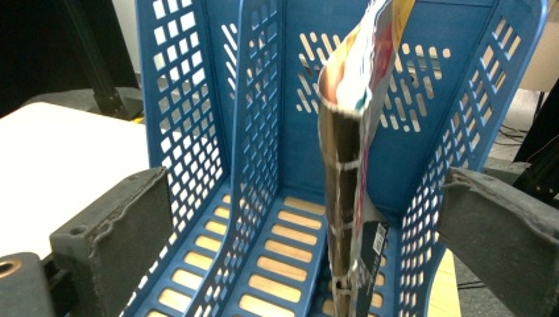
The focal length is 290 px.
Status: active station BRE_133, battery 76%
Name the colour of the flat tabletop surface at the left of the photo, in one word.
White
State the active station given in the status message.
BRE_133
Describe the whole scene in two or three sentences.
A blue plastic file rack with perforated walls and a slotted base stands in front of the camera. A thin, colourful publication stands upright in its right-hand section, while the sections to the left look empty. Dark gripper fingers reach in from both sides, and a white surface is visible at the left.
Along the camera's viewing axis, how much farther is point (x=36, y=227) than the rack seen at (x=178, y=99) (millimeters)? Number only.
92
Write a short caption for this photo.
Gripper facing a blue file rack
